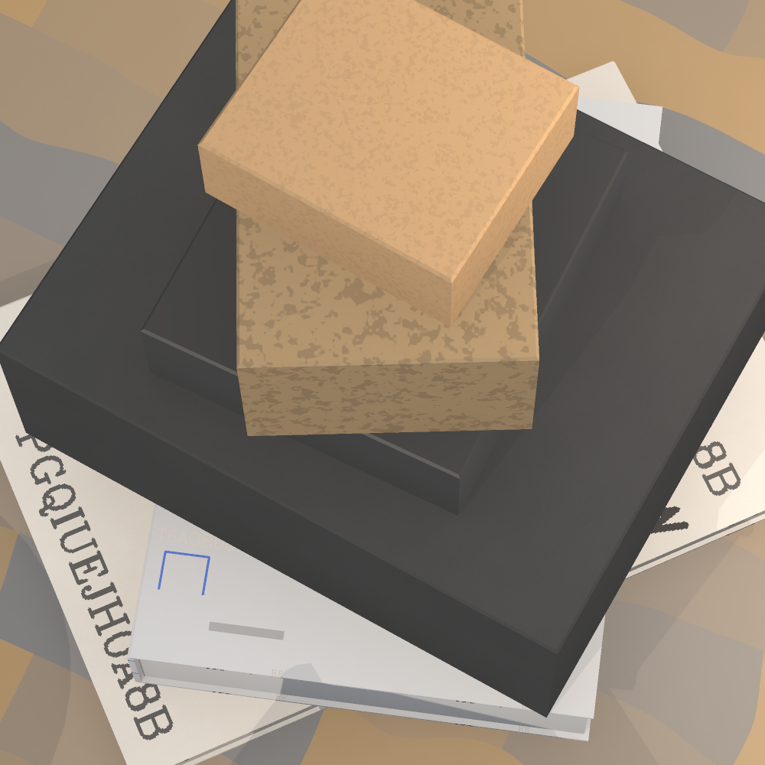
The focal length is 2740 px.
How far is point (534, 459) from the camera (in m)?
0.790
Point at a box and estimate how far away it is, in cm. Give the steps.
Pixel: (390, 144)
Opposite edges: (254, 63), (524, 212)
Size in the image = √((524 − 254)² + (212 − 63)²) = 308 px
Actual size ≈ 8.0 cm
Depth = focal length × actual size / size in the image = 2740 × 8.0 / 308 = 71.2 cm
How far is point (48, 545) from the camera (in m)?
0.886
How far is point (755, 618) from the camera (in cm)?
88.5
